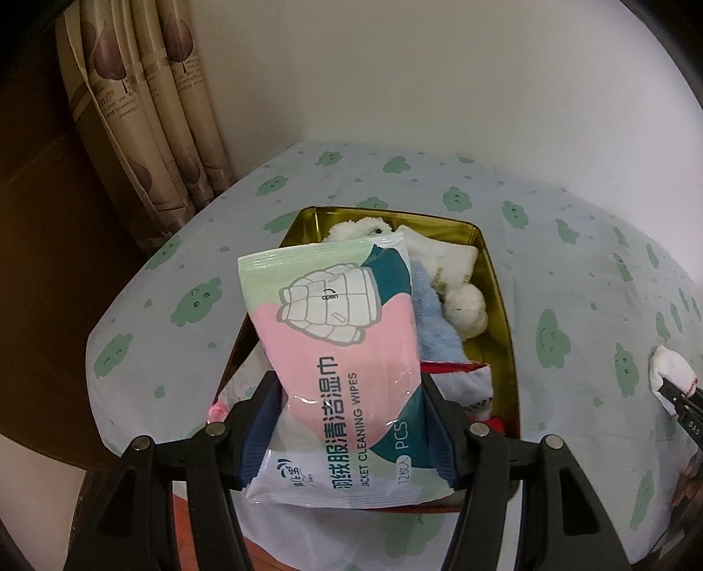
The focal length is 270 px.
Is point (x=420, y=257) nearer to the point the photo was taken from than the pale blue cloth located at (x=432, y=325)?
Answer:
No
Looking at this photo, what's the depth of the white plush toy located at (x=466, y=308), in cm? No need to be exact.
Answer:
18
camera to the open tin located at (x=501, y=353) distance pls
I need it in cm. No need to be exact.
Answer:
16
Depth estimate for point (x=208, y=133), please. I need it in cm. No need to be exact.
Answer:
54
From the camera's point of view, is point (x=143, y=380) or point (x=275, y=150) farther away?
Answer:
point (x=275, y=150)
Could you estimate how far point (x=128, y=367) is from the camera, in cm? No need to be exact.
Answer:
20
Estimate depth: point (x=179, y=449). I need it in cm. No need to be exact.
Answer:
6
